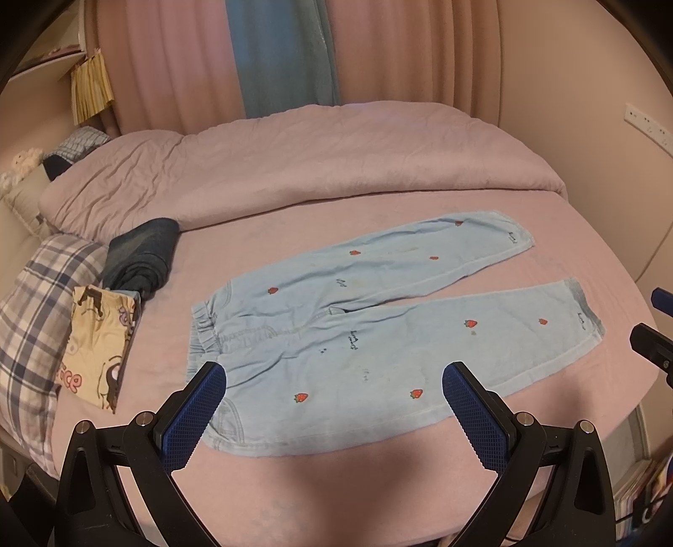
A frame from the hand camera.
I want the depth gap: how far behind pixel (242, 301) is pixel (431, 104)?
530 millimeters
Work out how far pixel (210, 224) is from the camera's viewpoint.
590 millimeters
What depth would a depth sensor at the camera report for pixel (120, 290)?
405 millimeters
